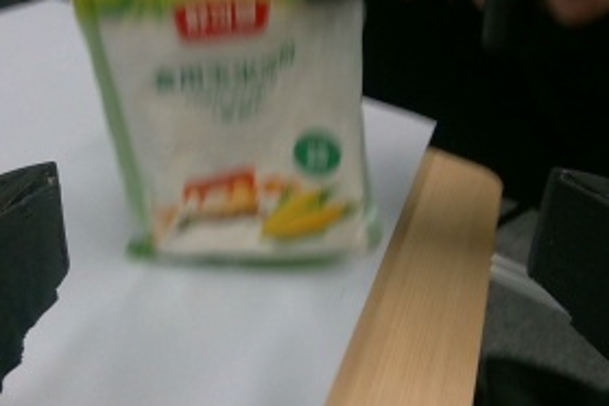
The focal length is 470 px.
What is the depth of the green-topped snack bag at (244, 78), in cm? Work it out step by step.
Actual size ≈ 12.9 cm
Endpoints: (98, 88), (362, 70)
Size in the image = sqrt((362 - 98)^2 + (88 - 70)^2) = 265 px
Depth = focal length * actual size / size in the image = 470 * 12.9 / 265 = 22.9 cm
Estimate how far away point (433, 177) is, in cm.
43.5
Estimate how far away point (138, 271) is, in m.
0.281
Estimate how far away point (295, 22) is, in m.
0.210
